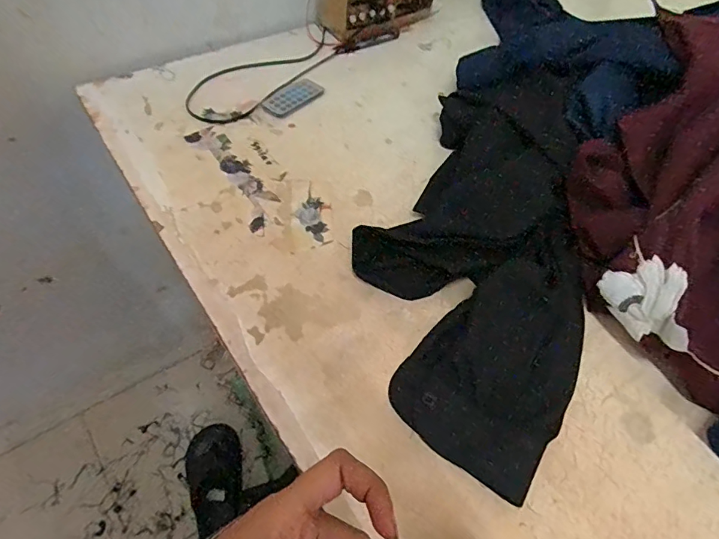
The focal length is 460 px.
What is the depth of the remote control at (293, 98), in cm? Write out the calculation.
Edges: (267, 112), (316, 83)
Physical span across the line of sight ~ 7.8 cm
Span in pixels = sqrt((316 - 267)**2 + (112 - 83)**2) = 57 px
Distance from the camera = focal length * physical span / span in pixels = 460 * 7.8 / 57 = 62.9 cm
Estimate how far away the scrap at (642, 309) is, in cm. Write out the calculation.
Edges: (603, 275), (687, 352)
Physical span across the line of sight ~ 9.6 cm
Span in pixels = sqrt((687 - 603)**2 + (352 - 275)**2) = 114 px
Distance from the camera = focal length * physical span / span in pixels = 460 * 9.6 / 114 = 38.7 cm
